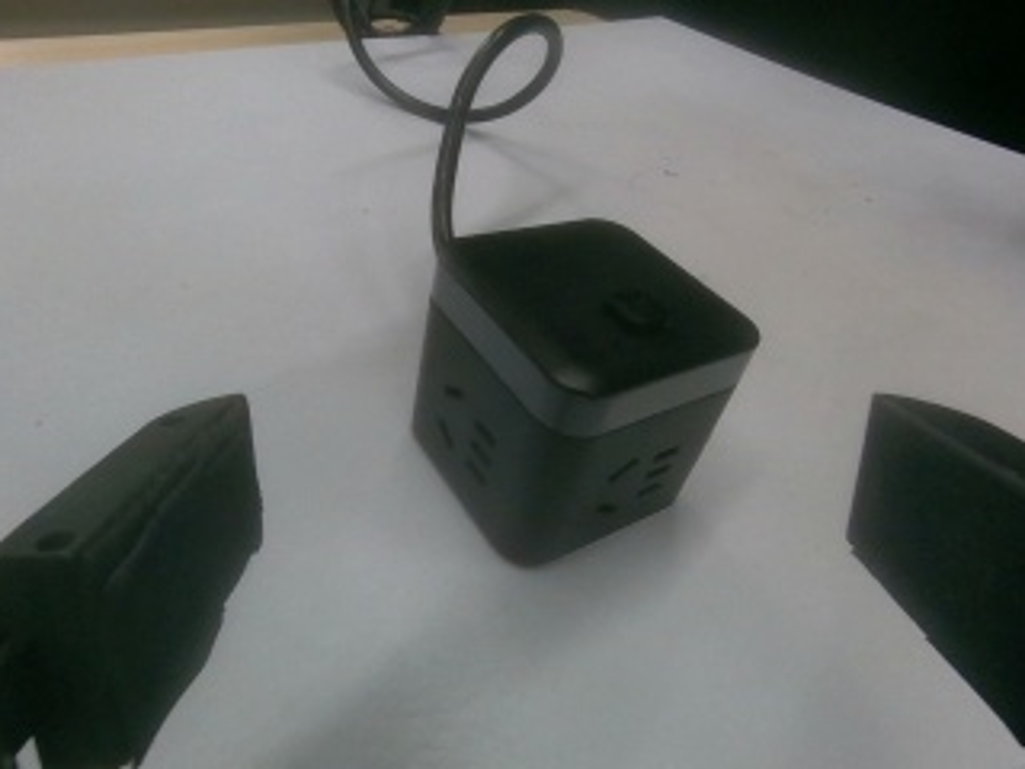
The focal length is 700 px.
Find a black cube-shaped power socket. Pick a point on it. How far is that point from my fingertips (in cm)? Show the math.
Where the fingertips would meet: pixel (546, 431), depth ~ 11.4 cm
Black cube-shaped power socket: pixel (587, 350), depth ~ 14.0 cm
Forward = object depth - fingertip depth = 14.0 - 11.4 = 2.6 cm
Right of the fingertips ~ 1.1 cm
Down from the fingertips ~ -1.4 cm
Total distance = sqrt(forward**2 + right**2 + down**2) = sqrt(2.6**2 + 1.1**2 + (-1.4)**2) = 3.2 cm
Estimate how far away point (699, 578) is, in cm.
17.7
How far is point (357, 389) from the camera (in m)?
0.208
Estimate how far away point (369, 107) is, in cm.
37.0
